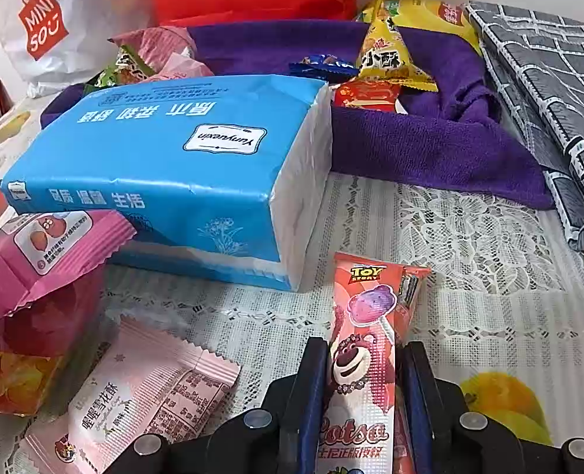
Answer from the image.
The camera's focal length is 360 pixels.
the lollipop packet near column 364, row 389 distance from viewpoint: 9.3 cm
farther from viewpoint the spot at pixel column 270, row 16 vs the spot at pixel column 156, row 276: The spot at pixel column 270, row 16
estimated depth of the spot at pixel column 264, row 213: 10.9 cm
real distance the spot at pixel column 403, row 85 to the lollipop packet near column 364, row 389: 23.3 cm
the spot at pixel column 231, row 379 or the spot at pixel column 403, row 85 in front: The spot at pixel column 231, row 379
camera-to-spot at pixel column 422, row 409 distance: 7.6 cm
